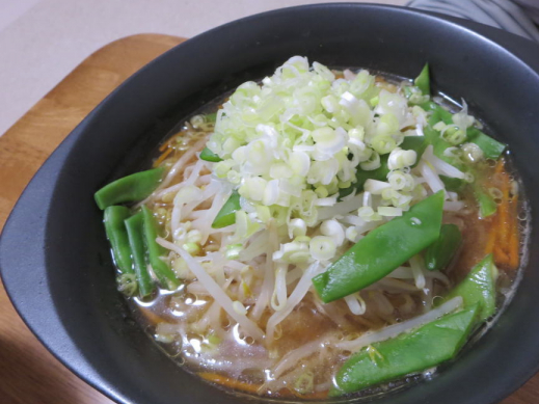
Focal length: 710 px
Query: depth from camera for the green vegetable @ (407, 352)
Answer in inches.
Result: It's roughly 9.1 in from the lens.
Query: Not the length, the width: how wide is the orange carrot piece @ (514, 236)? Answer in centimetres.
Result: Maybe 0.3 cm.
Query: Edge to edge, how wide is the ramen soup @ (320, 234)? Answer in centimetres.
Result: 14.7 cm or so.
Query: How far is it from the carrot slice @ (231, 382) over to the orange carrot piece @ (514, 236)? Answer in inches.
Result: Straight line: 4.6 in.
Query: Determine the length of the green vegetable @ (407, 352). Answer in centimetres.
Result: Roughly 5.4 cm at its longest.
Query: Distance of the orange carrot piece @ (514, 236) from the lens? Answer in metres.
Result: Around 0.263 m.
